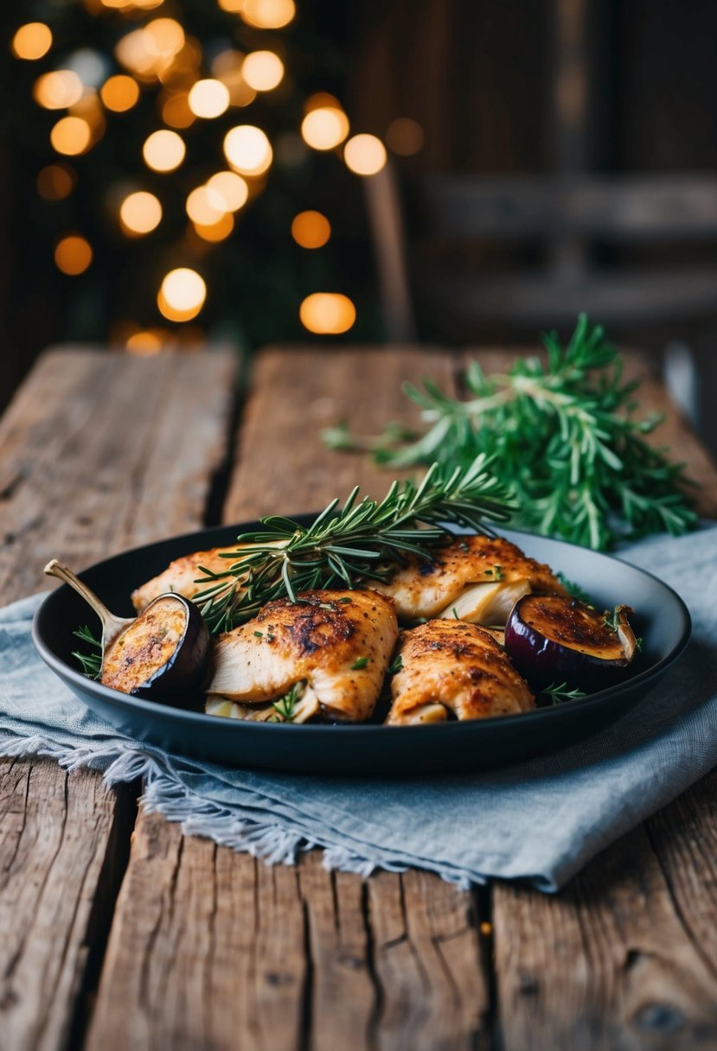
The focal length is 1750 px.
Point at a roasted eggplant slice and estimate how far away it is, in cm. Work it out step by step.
Pixel: (569, 642)
Edge pixels: (506, 632), (634, 653)
Span in pixels = sqrt((634 - 506)^2 + (653 - 632)^2) = 130 px
Physical span ≈ 5.9 cm
Distance = focal length * physical span / span in pixels = 1750 * 5.9 / 130 = 79.4 cm
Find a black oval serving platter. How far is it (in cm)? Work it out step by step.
Pixel: (369, 741)
Edge pixels: (64, 678), (663, 672)
Span in pixels = sqrt((663 - 64)^2 + (678 - 672)^2) = 599 px
Physical span ≈ 25.9 cm
Distance = focal length * physical span / span in pixels = 1750 * 25.9 / 599 = 75.7 cm
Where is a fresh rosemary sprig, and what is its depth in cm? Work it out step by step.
Pixel: (554, 443)
Edge pixels: (333, 428), (687, 481)
Span in pixels = sqrt((687 - 333)^2 + (481 - 428)^2) = 358 px
Physical span ≈ 22.7 cm
Distance = focal length * physical span / span in pixels = 1750 * 22.7 / 358 = 111.0 cm
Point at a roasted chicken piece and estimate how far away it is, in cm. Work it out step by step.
Pixel: (469, 582)
Edge pixels: (379, 591), (551, 572)
Span in pixels = sqrt((551 - 379)^2 + (591 - 572)^2) = 173 px
Physical span ≈ 8.4 cm
Distance = focal length * physical span / span in pixels = 1750 * 8.4 / 173 = 85.0 cm
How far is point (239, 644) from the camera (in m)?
0.79
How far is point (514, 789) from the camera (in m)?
0.76
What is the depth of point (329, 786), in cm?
76.1
